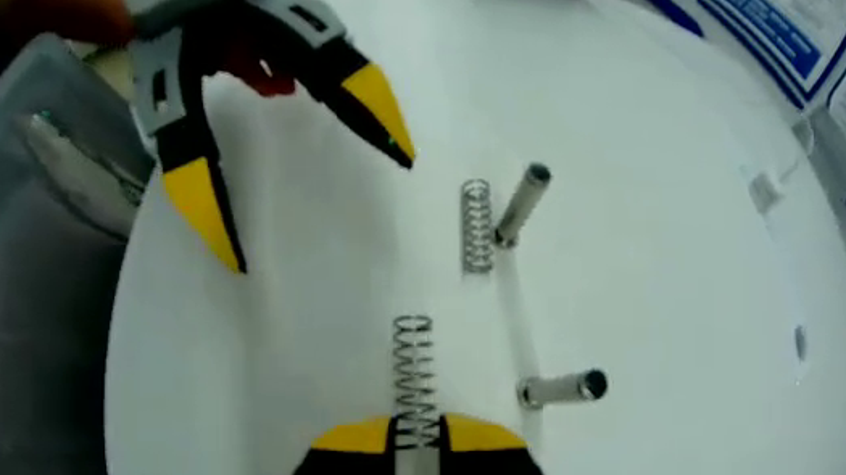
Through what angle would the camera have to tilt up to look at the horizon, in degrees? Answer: 62 deg
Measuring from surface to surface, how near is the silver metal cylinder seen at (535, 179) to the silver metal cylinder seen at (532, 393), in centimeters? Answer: 7 centimeters
